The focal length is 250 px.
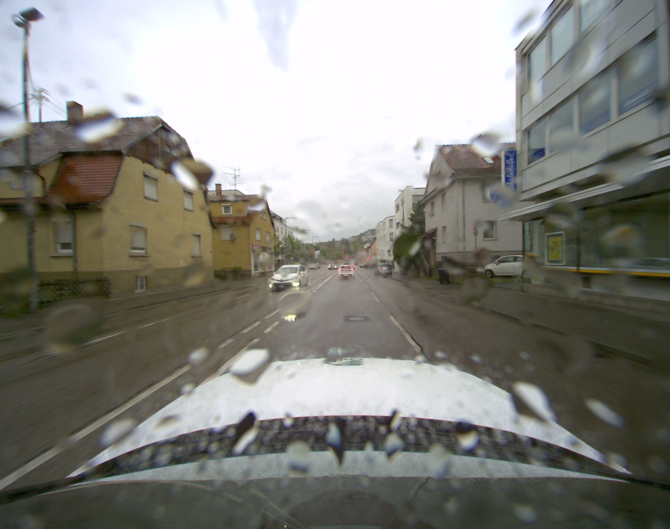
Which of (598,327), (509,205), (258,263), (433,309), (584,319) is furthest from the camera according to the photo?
(258,263)

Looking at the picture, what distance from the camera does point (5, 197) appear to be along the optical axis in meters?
11.9

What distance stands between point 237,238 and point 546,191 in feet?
89.8

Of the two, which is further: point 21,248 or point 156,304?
point 21,248

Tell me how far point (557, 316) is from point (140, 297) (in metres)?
16.6

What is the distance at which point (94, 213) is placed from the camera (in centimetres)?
1159

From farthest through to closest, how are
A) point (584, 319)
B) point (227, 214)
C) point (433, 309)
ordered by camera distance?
1. point (227, 214)
2. point (433, 309)
3. point (584, 319)

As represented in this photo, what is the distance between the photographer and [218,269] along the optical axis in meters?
28.9

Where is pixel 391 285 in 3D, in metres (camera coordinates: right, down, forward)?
(3.65, 1.57, 17.61)

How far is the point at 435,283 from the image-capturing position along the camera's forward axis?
55.4 ft

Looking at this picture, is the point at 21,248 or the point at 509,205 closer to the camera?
the point at 21,248

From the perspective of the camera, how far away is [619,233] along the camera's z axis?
7361mm

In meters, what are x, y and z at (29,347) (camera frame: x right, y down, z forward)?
(-6.38, 1.71, 5.15)

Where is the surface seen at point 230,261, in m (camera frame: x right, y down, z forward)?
(-12.55, -0.24, 28.86)

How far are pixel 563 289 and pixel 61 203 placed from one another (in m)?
20.9

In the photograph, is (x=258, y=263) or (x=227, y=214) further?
(x=258, y=263)

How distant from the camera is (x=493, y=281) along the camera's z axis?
1541 cm

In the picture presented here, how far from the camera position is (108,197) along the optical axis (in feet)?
38.2

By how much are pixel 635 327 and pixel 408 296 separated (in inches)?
270

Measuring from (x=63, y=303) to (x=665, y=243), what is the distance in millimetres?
19658

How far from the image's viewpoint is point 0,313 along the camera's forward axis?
27.8 feet

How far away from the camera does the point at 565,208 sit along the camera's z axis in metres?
8.73

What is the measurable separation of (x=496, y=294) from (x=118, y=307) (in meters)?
15.6
